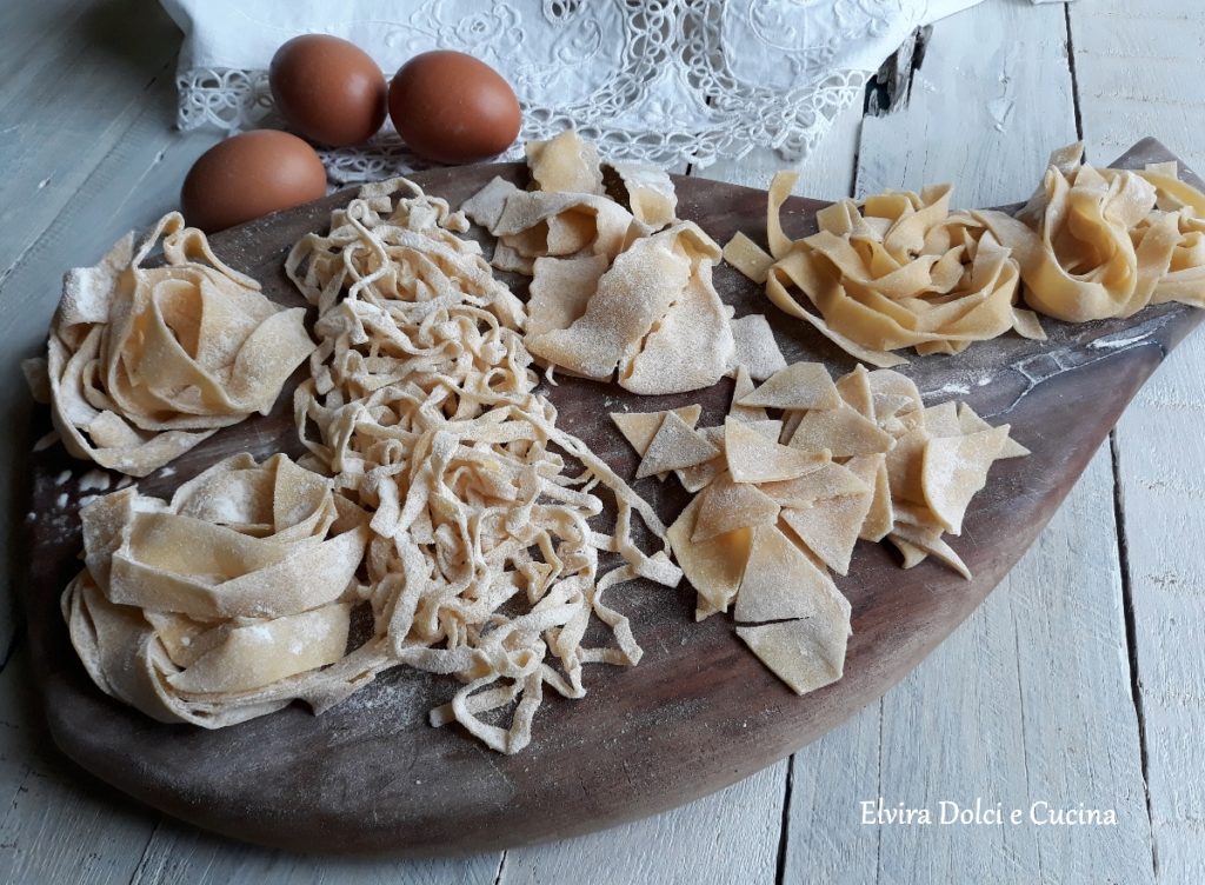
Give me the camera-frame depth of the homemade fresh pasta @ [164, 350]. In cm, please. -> 49.1 cm
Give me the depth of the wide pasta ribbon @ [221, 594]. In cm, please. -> 44.3 cm
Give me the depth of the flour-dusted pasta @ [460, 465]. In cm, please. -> 48.4 cm
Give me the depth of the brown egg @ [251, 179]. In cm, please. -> 57.6 cm
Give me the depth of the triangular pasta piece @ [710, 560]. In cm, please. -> 47.9 cm
